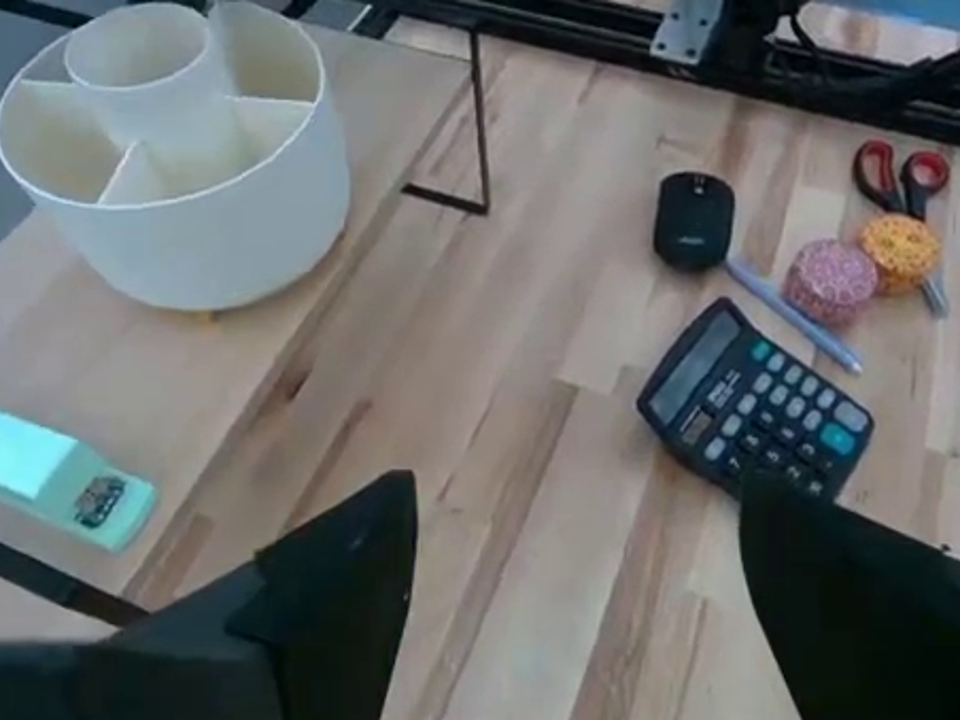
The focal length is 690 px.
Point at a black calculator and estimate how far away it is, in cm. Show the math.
Location: (742, 413)
Edges: (667, 351), (840, 489)
Apparent span = sqrt((840 - 667)**2 + (489 - 351)**2) = 221 px
True span ~ 14.6 cm
Distance from the camera = focal length * true span / apparent span = 690 * 14.6 / 221 = 45.6 cm
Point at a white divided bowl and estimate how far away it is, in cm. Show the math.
Location: (170, 134)
Edges: (55, 220), (325, 85)
Apparent span = sqrt((325 - 55)**2 + (220 - 85)**2) = 302 px
True span ~ 14.3 cm
Distance from the camera = focal length * true span / apparent span = 690 * 14.3 / 302 = 32.7 cm
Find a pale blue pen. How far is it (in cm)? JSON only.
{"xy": [738, 268], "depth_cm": 57.3}
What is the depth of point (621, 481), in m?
0.48
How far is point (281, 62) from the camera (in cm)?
35.2
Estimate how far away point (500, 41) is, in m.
0.76
